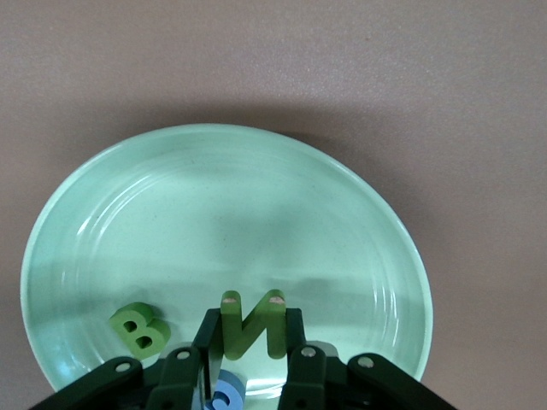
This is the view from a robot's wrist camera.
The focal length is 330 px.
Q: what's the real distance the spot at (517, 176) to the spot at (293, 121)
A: approximately 10.8cm
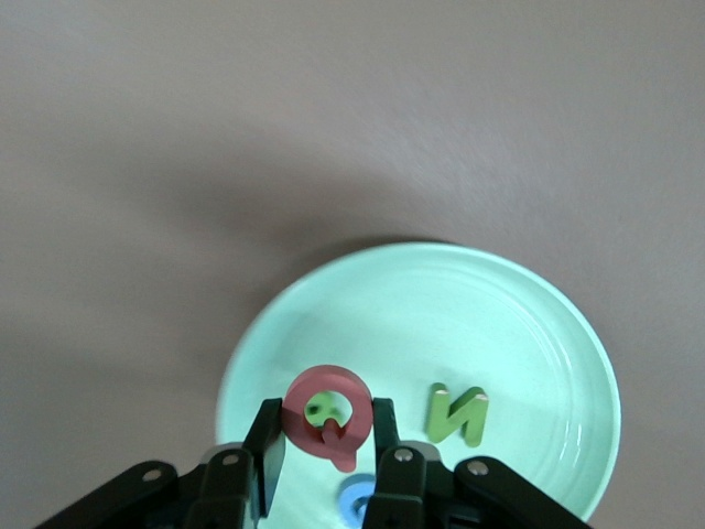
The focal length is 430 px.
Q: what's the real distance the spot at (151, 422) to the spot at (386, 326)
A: approximately 14.0cm
